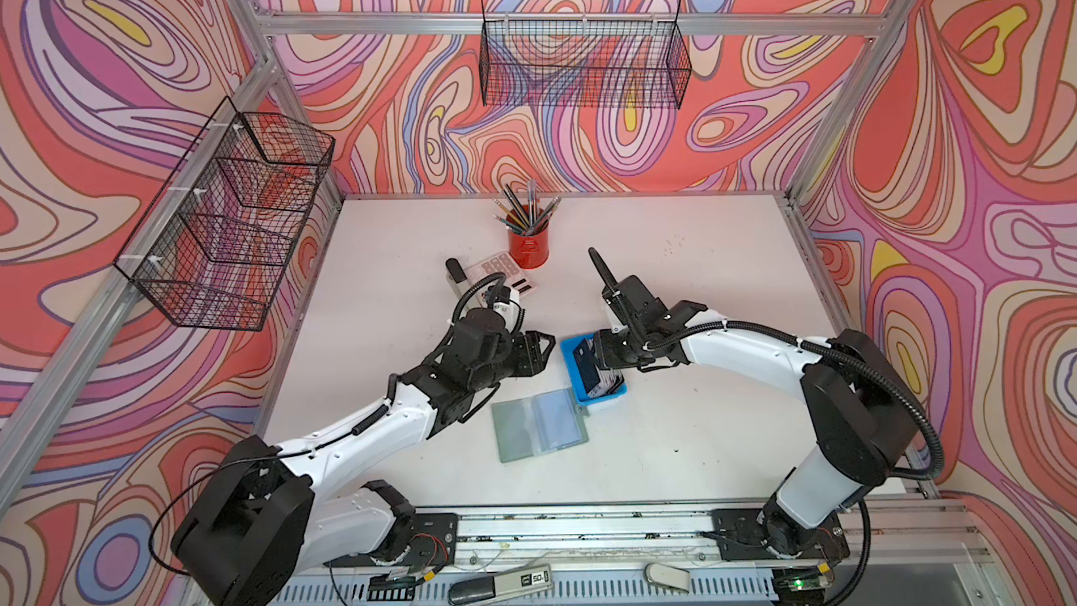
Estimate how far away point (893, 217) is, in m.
0.925
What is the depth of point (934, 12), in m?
0.850
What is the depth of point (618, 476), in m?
0.820
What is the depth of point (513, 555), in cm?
73.8
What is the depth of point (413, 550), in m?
0.728
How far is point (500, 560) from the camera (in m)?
0.738
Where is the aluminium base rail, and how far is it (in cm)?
(596, 534), 76.1 cm
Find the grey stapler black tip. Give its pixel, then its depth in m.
(451, 264), 1.037 m
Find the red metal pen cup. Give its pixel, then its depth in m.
(527, 252), 1.044 m
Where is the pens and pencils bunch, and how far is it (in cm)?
(527, 220), 106.4 cm
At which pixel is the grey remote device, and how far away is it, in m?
(530, 579), 0.681 m
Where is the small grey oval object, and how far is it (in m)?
(659, 574), 0.691 m
